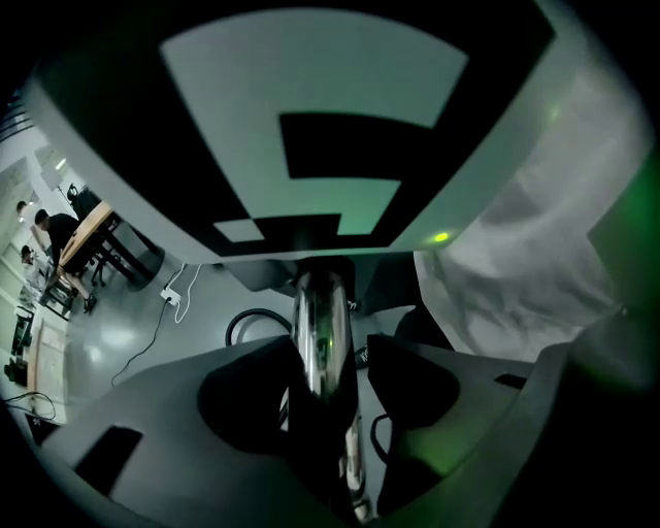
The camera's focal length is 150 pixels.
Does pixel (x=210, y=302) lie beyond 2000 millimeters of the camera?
No
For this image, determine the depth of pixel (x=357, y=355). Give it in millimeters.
Approx. 786 millimeters
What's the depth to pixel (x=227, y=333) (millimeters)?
Approx. 753 millimeters
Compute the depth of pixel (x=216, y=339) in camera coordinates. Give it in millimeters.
Approx. 797 millimeters
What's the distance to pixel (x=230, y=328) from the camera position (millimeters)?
Approx. 775 millimeters
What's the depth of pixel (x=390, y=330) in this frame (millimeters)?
Approx. 872 millimeters
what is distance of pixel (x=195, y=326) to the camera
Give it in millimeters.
Approx. 826 millimeters
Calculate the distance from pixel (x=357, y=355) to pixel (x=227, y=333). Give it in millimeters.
Approx. 745 millimeters
